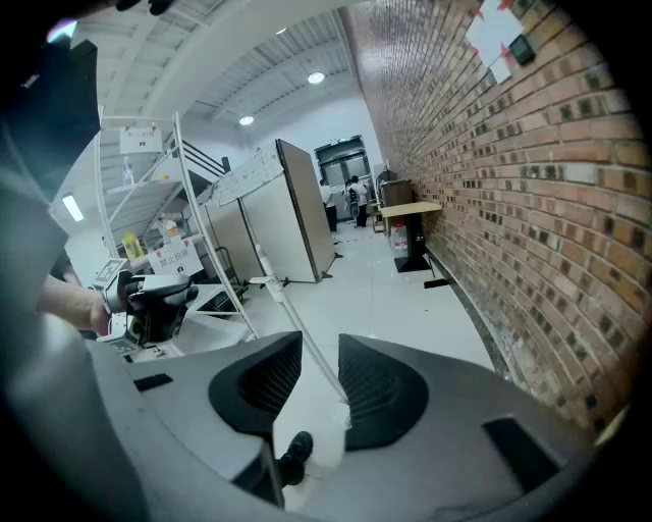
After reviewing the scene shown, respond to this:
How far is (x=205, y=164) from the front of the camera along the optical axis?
11.063 feet

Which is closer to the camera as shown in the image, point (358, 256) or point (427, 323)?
point (427, 323)

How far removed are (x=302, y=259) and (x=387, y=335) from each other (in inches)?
51.98

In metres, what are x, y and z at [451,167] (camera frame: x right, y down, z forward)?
(1.021, -0.705, 0.871)

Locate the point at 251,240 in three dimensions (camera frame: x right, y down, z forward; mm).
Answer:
(-1060, -275, 2208)

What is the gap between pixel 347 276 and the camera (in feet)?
6.51

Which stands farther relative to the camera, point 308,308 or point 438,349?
point 308,308

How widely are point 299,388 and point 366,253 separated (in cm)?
221.6

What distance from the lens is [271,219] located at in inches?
74.90

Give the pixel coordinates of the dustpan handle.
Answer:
(296, 316)

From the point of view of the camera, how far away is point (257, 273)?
2.43 metres

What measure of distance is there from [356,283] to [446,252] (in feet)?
3.44

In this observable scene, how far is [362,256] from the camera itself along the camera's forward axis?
2502 mm

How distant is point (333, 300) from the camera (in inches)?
62.62

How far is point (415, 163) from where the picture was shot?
1.71 m

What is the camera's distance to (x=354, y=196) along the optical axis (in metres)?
4.19

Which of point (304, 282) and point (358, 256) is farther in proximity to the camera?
point (358, 256)

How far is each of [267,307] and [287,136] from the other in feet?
22.37
